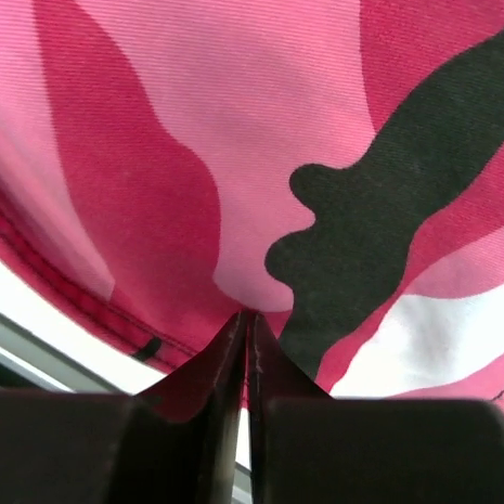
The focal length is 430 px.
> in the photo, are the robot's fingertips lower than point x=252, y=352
no
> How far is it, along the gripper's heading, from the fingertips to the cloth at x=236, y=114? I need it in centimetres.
around 0.9 cm
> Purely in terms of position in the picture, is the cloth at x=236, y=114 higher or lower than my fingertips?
higher
